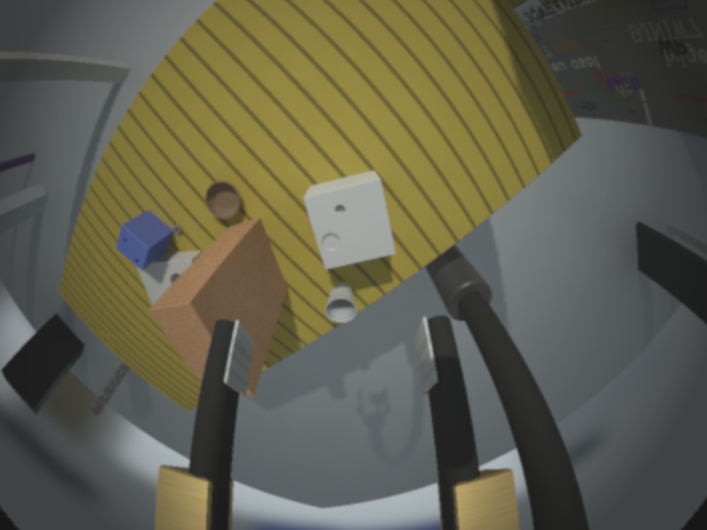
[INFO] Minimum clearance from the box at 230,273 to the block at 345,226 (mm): 88 millimeters
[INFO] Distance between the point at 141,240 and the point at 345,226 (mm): 314 millimeters
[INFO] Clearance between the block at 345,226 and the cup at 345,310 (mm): 58 millimeters
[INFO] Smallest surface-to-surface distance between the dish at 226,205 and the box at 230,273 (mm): 16 millimeters
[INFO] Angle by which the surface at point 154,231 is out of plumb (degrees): 0 deg
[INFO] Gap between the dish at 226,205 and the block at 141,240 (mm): 97 millimeters
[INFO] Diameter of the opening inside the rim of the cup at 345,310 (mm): 45 millimeters
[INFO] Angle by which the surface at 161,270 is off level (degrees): 0 deg
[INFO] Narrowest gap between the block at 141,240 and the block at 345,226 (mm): 256 millimeters
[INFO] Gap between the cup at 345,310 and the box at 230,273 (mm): 68 millimeters
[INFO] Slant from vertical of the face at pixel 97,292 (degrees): 90 deg
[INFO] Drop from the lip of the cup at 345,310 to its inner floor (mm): 54 millimeters
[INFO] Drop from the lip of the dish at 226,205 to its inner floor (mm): 15 millimeters
